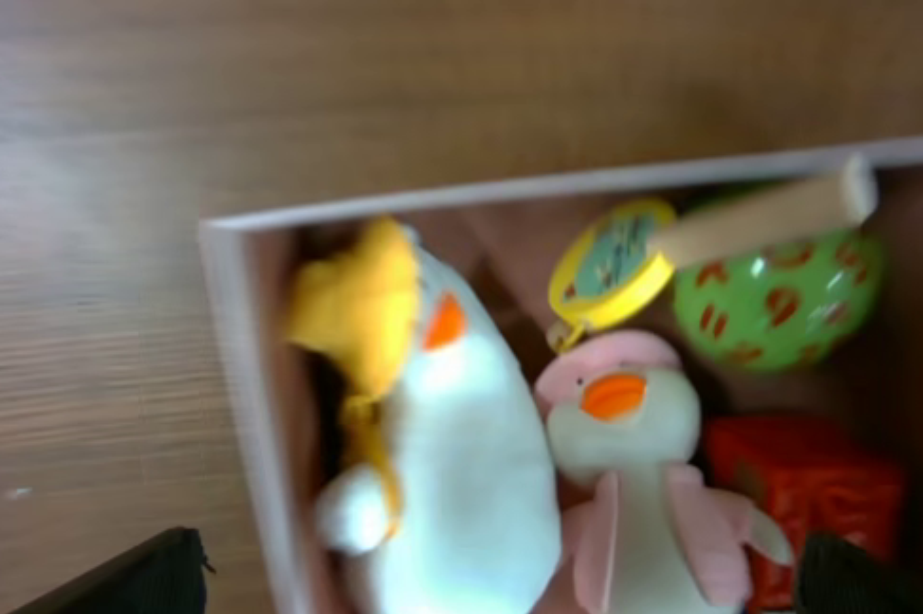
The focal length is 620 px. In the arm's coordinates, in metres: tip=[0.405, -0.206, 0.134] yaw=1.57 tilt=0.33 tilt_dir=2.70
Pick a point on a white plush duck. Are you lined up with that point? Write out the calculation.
White plush duck: pixel (436, 512)
Where the gripper would land: (457, 409)
Gap right in the image ≈ -0.007 m
Gap up in the image ≈ -0.026 m
Image right, in the arm's axes = (cos(yaw), sin(yaw)) = (cos(1.57), sin(1.57)) = (0.001, 1.000)
Image up, in the arm's axes = (-sin(yaw), cos(yaw)) = (-1.000, 0.001)
Move = gap right × image right + gap up × image up = -0.007 × (0.001, 1.000) + (-0.026) × (-1.000, 0.001) = (0.026, -0.007) m
Target = tip + move = (0.405, -0.206) + (0.026, -0.007) = (0.431, -0.213) m
Length of the move = √(0.026² + (-0.007)²) = 0.027 m
Lined up (within 0.02 m)? 0.027 ≥ 0.02, so no
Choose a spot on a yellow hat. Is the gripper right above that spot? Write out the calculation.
Yellow hat: pixel (353, 321)
Where the gripper would land: (457, 409)
Gap right in the image ≈ -0.030 m
Gap up in the image ≈ 0.027 m
Image right, in the arm's axes = (cos(yaw), sin(yaw)) = (cos(1.57), sin(1.57)) = (0.001, 1.000)
Image up, in the arm's axes = (-sin(yaw), cos(yaw)) = (-1.000, 0.001)
Move = gap right × image right + gap up × image up = -0.030 × (0.001, 1.000) + 0.027 × (-1.000, 0.001) = (-0.027, -0.030) m
Target = tip + move = (0.405, -0.206) + (-0.027, -0.030) = (0.378, -0.236) m
Length of the move = √((-0.027)² + (-0.030)²) = 0.040 m
Lined up (within 0.02 m)? 0.040 ≥ 0.02, so no
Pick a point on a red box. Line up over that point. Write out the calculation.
Red box: pixel (787, 457)
Where the gripper would land: (457, 409)
Gap right in the image ≈ 0.103 m
Gap up in the image ≈ -0.016 m
Image right, in the arm's axes = (cos(yaw), sin(yaw)) = (cos(1.57), sin(1.57)) = (0.001, 1.000)
Image up, in the arm's axes = (-sin(yaw), cos(yaw)) = (-1.000, 0.001)
Move = gap right × image right + gap up × image up = 0.103 × (0.001, 1.000) + (-0.016) × (-1.000, 0.001) = (0.016, 0.103) m
Target = tip + move = (0.405, -0.206) + (0.016, 0.103) = (0.421, -0.103) m
Length of the move = √(0.016² + 0.103²) = 0.104 m
Lined up to begin with (within 0.02 m)? 0.104 ≥ 0.02, so no
